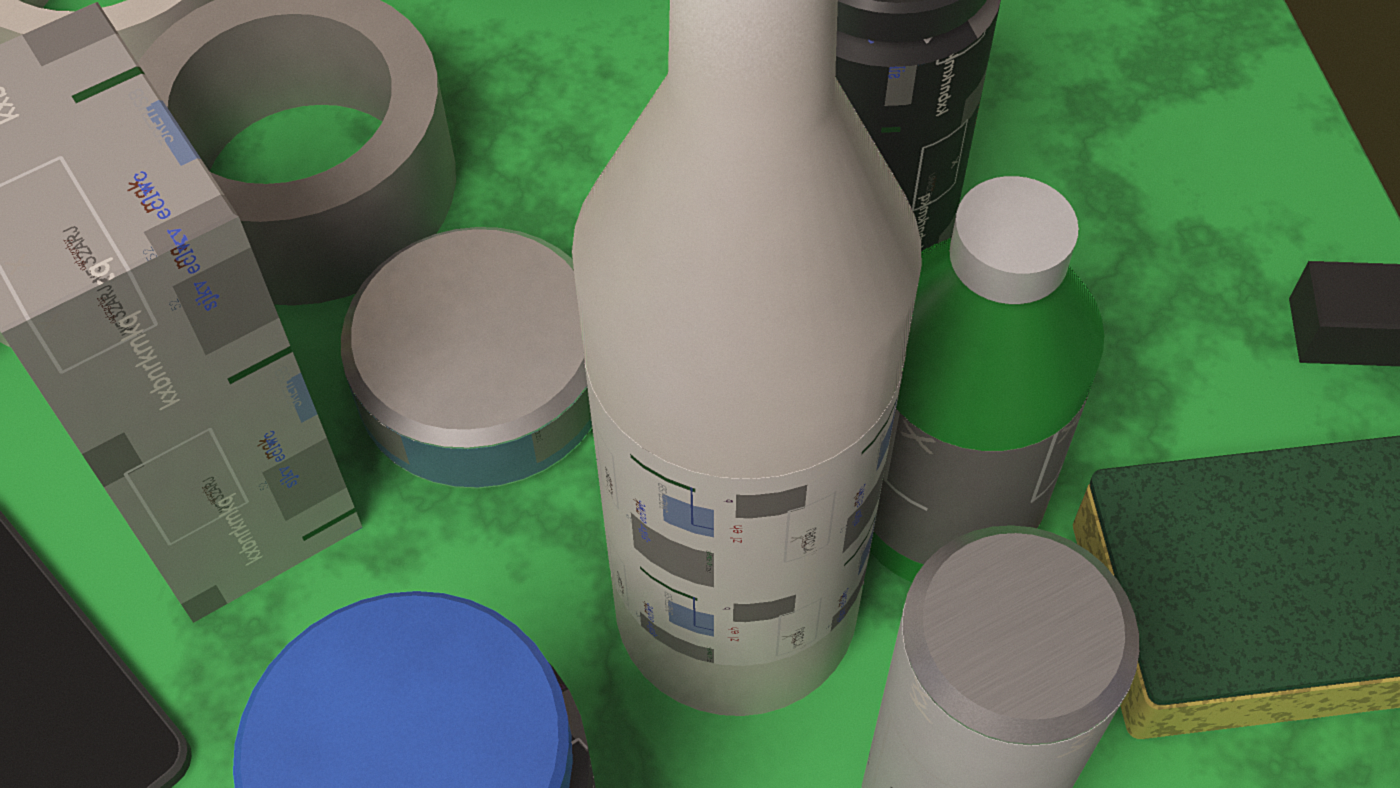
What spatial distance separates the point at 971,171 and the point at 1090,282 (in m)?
0.062

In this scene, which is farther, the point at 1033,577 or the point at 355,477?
the point at 355,477

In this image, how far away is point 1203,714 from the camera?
48.3 cm

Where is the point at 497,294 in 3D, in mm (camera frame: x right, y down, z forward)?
(-66, -32, 540)

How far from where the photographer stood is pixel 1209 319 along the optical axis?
1.888 ft

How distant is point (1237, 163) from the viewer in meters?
0.611

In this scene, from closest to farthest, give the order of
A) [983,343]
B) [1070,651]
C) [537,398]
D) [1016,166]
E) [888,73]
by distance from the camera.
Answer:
[1070,651] → [983,343] → [888,73] → [537,398] → [1016,166]

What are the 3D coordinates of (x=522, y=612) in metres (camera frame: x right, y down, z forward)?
(-0.055, 0.068, 0.520)

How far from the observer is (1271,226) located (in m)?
0.596

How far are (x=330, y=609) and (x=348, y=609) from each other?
0.168 meters

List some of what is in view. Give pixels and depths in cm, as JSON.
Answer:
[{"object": "can", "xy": [470, 357], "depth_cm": 52.8}]

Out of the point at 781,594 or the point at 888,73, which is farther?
the point at 888,73

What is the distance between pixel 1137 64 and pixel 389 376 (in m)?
0.312

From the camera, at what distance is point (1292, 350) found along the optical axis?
56.9 centimetres

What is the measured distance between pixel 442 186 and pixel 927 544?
0.218 metres

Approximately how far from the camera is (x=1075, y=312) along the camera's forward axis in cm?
43.1

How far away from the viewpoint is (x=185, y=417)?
440 mm

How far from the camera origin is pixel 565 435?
534 millimetres
